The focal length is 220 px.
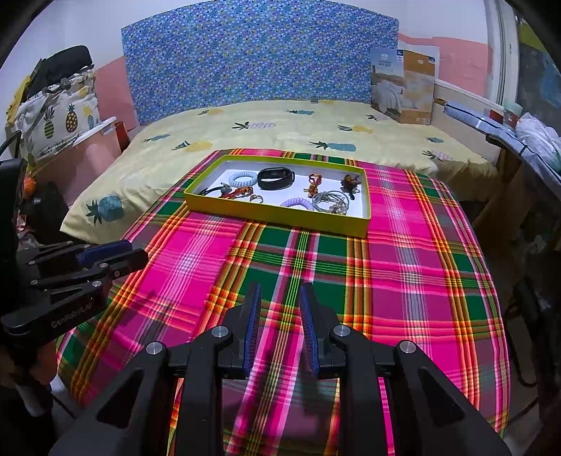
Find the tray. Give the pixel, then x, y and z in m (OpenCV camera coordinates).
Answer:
[277,213], at (-0.004, -0.019, 0.292)

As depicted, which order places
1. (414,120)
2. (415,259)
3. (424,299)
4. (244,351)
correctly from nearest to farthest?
(244,351)
(424,299)
(415,259)
(414,120)

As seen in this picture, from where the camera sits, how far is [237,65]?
43.63 inches

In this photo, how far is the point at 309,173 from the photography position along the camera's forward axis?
1.313 ft

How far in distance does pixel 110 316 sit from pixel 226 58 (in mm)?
1490

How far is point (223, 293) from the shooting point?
0.223 meters

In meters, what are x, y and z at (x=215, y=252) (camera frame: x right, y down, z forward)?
(-0.083, 0.030, 0.268)

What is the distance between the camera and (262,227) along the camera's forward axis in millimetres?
301

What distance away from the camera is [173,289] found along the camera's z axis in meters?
0.224

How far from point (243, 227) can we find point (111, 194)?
551 mm

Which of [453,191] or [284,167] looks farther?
[453,191]

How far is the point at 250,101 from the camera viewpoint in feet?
4.200

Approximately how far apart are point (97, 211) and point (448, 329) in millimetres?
891

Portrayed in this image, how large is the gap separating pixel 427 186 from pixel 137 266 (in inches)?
19.96

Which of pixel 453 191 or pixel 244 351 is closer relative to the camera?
pixel 244 351

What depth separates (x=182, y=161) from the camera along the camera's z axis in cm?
65.0

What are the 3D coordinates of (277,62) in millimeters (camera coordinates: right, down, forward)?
(-15, -1096, 1130)

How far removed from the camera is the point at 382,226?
0.298 m
